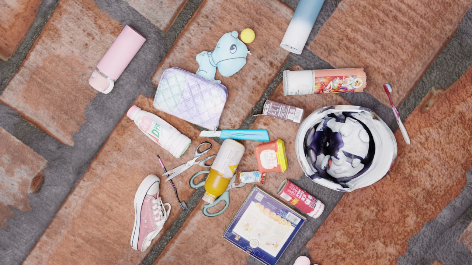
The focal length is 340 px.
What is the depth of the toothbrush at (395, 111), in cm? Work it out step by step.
Edges: (385, 83), (409, 144)
Physical span across the view ≈ 18.6 cm
Apparent span = √((409 - 385)² + (144 - 83)²) = 66 px
Distance = focal length × physical span / apparent span = 340 × 18.6 / 66 = 95.8 cm
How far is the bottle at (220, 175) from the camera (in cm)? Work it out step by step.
Edges: (236, 140), (205, 202)
Physical span across the view ≈ 19.5 cm
Apparent span = √((236 - 205)² + (202 - 140)²) = 69 px
Distance = focal length × physical span / apparent span = 340 × 19.5 / 69 = 96.1 cm
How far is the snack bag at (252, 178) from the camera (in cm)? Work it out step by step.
Edges: (235, 177), (265, 179)
Physical span across the view ≈ 8.6 cm
Apparent span = √((265 - 235)² + (179 - 177)²) = 30 px
Distance = focal length × physical span / apparent span = 340 × 8.6 / 30 = 97.5 cm
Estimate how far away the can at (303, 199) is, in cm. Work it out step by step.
Edges: (279, 186), (321, 213)
Physical span across the view ≈ 14.7 cm
Apparent span = √((321 - 279)² + (213 - 186)²) = 50 px
Distance = focal length × physical span / apparent span = 340 × 14.7 / 50 = 100.0 cm
